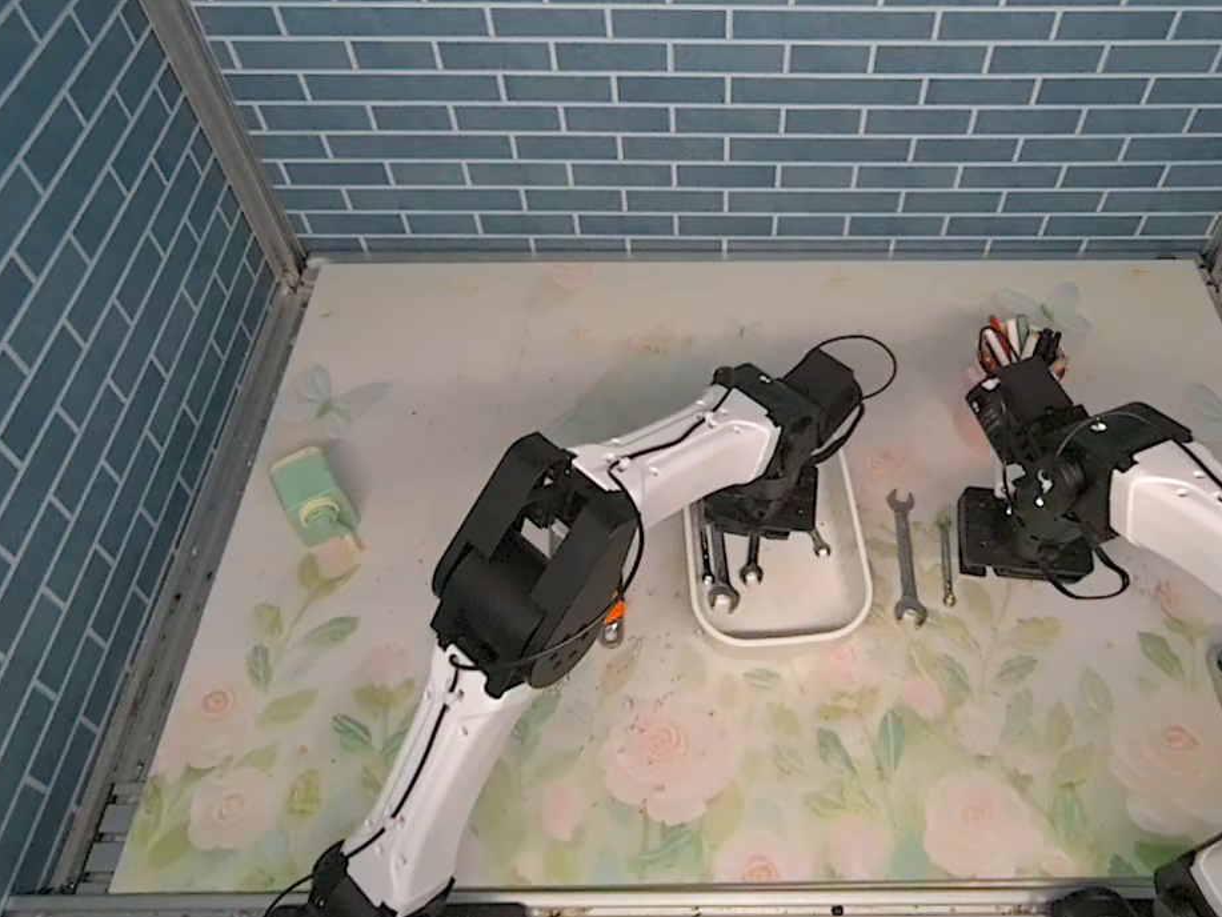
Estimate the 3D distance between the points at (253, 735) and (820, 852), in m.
0.50
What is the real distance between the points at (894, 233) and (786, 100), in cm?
25.6
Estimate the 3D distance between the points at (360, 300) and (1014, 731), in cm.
87.1
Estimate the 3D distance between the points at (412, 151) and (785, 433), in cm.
64.8
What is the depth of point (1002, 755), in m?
0.85
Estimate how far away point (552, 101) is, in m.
1.09
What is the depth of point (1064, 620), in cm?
93.8
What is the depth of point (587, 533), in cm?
56.1
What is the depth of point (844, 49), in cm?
103.9
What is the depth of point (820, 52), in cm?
103.7
